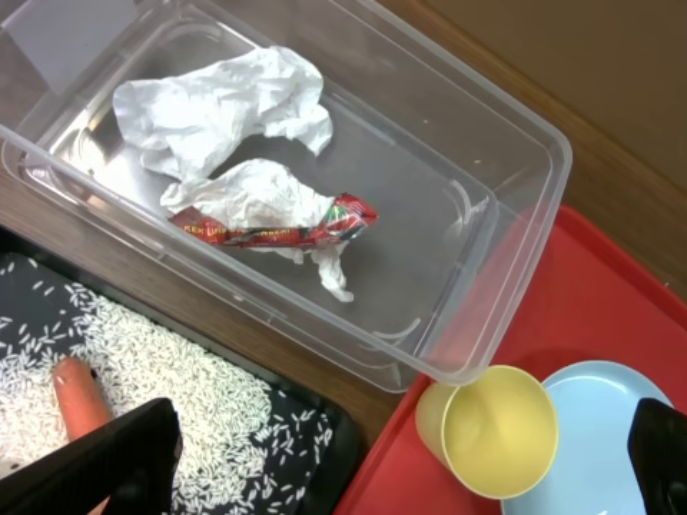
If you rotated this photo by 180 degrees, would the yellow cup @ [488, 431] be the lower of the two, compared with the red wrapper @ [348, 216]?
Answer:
No
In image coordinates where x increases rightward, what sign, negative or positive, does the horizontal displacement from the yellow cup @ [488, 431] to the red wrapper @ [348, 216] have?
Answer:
Negative
